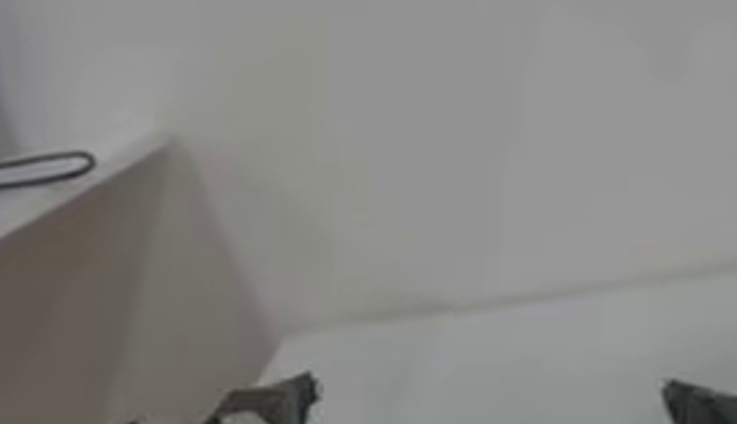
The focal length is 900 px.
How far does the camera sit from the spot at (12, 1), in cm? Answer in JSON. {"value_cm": 80}
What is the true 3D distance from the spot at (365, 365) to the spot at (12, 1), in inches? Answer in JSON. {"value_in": 17}
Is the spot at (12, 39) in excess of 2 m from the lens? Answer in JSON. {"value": false}
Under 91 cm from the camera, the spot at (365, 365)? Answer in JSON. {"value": true}
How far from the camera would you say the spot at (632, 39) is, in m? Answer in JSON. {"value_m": 0.68}
